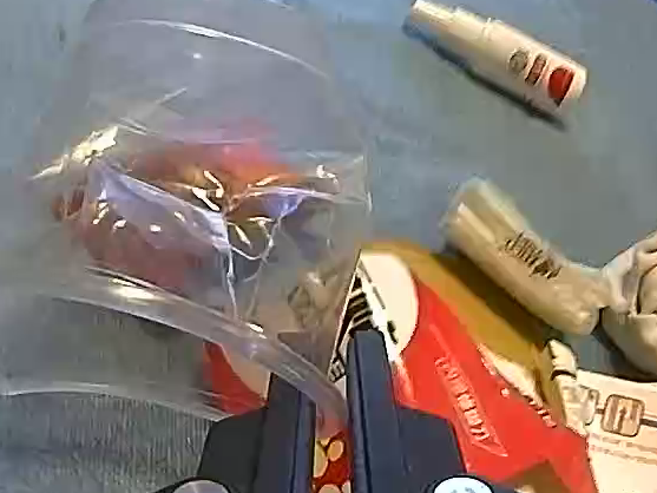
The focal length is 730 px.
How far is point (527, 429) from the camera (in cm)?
15.0
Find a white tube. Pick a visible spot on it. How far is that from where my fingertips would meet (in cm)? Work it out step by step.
Where the fingertips would meet: at (328, 353), depth ≈ 13.1 cm
White tube: at (488, 48), depth ≈ 35.8 cm
Forward = object depth - fingertip depth = 35.8 - 13.1 = 22.7 cm
Right of the fingertips ≈ 8.1 cm
Down from the fingertips ≈ -9.3 cm
Straight-line distance = √(forward² + right² + down²) = √(22.7² + 8.1² + (-9.3)²) = 25.8 cm
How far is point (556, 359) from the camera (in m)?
0.184
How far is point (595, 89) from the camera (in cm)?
42.5
